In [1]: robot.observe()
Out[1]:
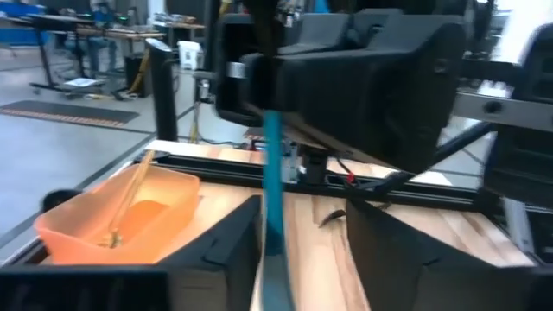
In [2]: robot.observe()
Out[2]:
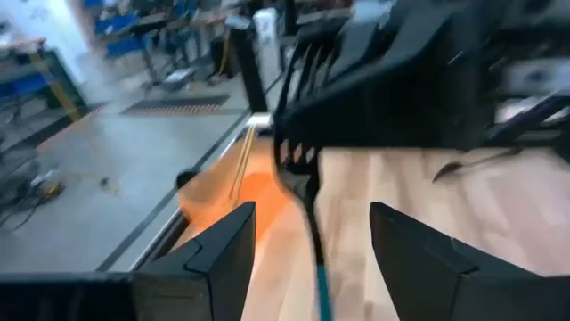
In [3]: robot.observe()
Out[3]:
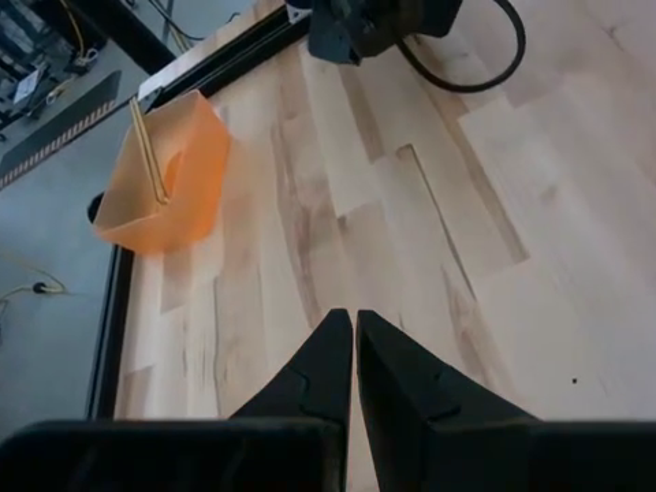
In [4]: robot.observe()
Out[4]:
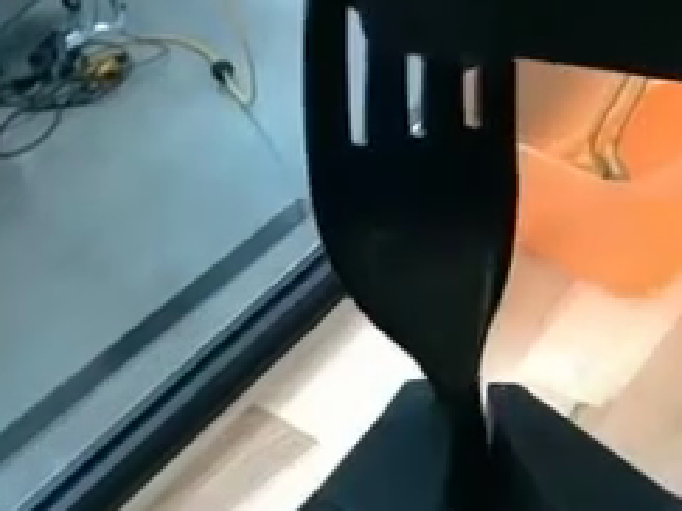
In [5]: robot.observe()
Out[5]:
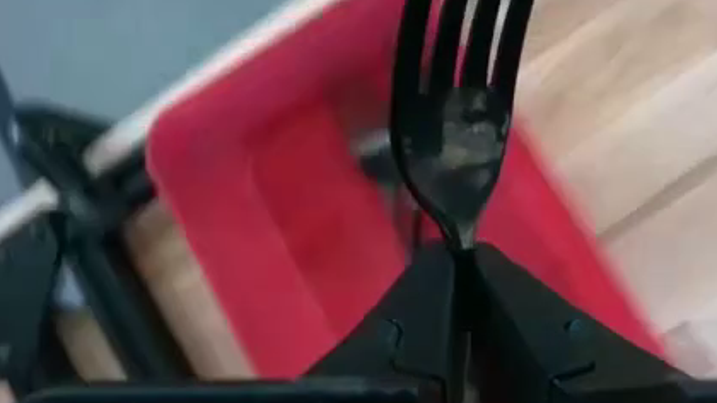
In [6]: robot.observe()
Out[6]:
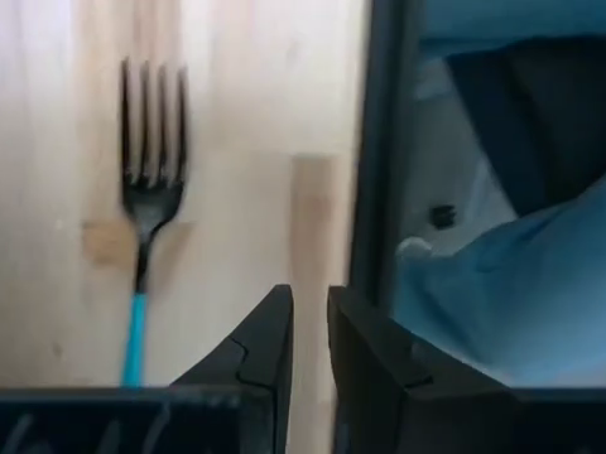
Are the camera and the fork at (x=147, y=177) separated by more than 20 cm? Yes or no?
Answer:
No
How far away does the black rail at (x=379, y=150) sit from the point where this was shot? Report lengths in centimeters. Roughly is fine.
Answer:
Approximately 16 cm
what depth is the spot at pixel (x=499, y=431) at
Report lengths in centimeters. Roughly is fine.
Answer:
Approximately 4 cm
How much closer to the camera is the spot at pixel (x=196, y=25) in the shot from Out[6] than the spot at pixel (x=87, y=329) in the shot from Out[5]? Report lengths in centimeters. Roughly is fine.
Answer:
16 cm
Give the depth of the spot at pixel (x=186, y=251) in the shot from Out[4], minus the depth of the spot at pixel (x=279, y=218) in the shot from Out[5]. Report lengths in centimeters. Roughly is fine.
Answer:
173 cm
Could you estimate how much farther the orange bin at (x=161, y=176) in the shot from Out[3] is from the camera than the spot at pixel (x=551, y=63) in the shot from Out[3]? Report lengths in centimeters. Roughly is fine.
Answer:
Approximately 18 cm
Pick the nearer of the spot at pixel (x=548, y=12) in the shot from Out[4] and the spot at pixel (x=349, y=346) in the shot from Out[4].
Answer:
The spot at pixel (x=548, y=12) in the shot from Out[4]
